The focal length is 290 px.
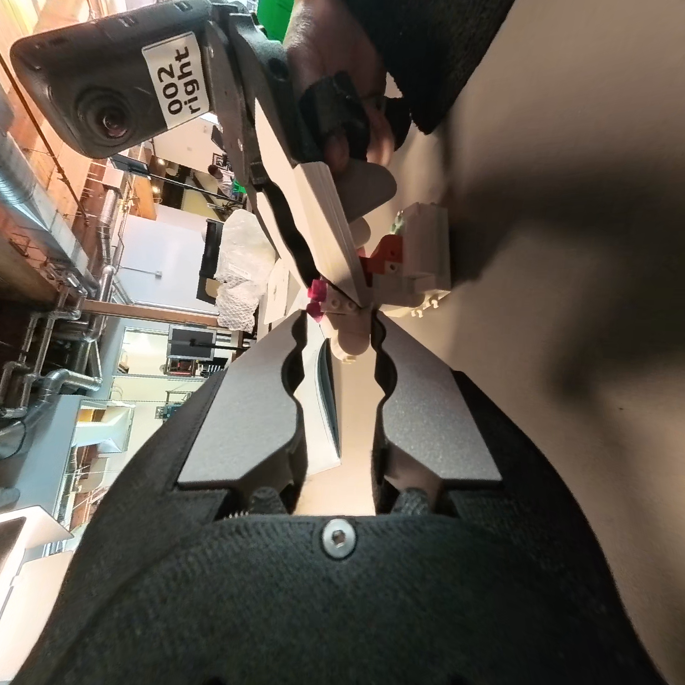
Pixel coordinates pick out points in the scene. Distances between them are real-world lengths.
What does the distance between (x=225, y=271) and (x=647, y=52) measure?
66.1 centimetres

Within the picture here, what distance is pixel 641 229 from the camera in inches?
3.49

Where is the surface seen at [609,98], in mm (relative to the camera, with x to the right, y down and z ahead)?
(93, -85, 100)

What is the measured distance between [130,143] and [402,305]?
17.5 cm

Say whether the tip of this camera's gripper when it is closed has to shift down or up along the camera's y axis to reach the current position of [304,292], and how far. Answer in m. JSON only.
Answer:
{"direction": "up", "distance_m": 0.055}

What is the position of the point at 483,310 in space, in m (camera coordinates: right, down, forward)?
(0.067, -0.015, 0.136)

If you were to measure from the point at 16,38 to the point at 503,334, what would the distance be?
6.528 m

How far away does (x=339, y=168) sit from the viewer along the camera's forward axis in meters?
0.137

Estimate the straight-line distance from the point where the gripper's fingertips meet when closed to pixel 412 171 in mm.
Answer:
126

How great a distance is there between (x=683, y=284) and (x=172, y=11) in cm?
24.0

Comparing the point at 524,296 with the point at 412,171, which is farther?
the point at 412,171

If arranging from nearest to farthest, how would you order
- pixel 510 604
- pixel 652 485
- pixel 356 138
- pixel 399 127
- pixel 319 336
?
pixel 510 604
pixel 652 485
pixel 356 138
pixel 399 127
pixel 319 336

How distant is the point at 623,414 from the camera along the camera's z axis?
8.7 centimetres

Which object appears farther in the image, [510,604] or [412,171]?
[412,171]

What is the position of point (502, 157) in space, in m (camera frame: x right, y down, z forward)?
(0.076, -0.088, 0.136)

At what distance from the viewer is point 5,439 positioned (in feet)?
10.884

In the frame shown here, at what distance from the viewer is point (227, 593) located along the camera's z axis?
0.144 ft

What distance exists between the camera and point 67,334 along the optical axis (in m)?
4.354

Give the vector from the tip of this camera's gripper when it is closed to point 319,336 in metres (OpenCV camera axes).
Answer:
(-0.026, 0.008, 0.169)

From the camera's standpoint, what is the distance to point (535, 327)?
0.374 ft

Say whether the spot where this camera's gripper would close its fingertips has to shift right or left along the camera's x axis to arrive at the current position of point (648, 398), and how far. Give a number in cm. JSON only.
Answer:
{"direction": "right", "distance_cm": 8.8}

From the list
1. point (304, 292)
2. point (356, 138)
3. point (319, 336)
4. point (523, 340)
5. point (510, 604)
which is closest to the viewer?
point (510, 604)

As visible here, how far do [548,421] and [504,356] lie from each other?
30mm

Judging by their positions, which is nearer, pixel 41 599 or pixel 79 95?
pixel 79 95

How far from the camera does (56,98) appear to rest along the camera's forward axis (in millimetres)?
124

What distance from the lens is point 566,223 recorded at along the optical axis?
4.25 inches

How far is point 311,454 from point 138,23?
1.037 feet
